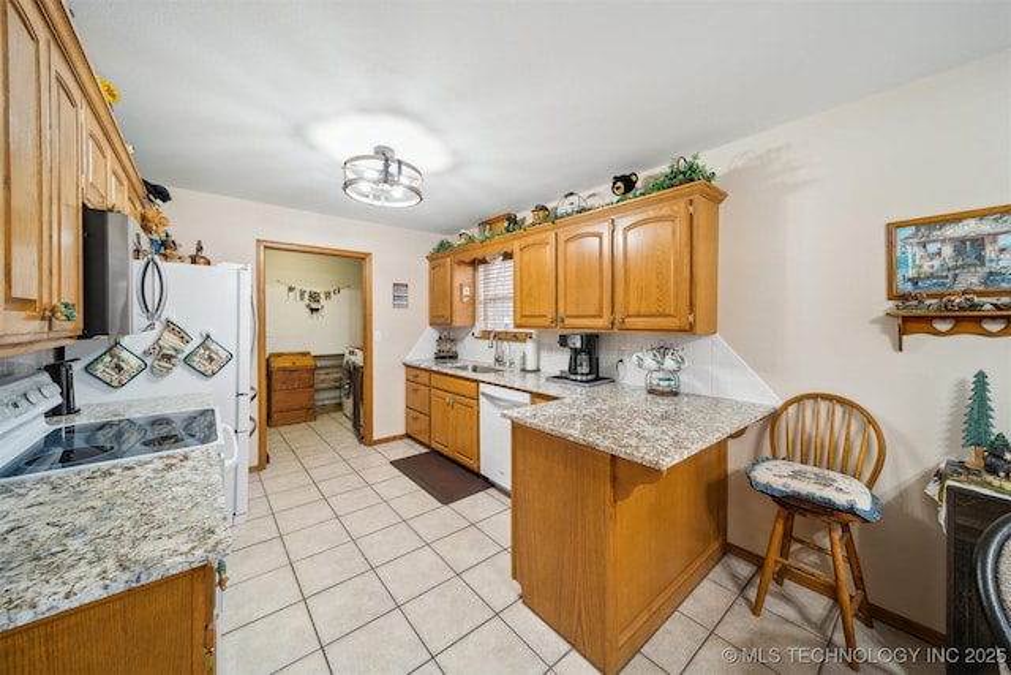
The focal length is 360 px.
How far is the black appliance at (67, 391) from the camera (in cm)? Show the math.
Endpoints: (58, 360), (64, 416)
True size ≈ 27.4 cm
Size in the image = √((64 − 58)² + (416 − 360)²) = 56 px
Distance from the camera = focal length × true size ÷ size in the image = 360 × 27.4 ÷ 56 = 176.1 cm
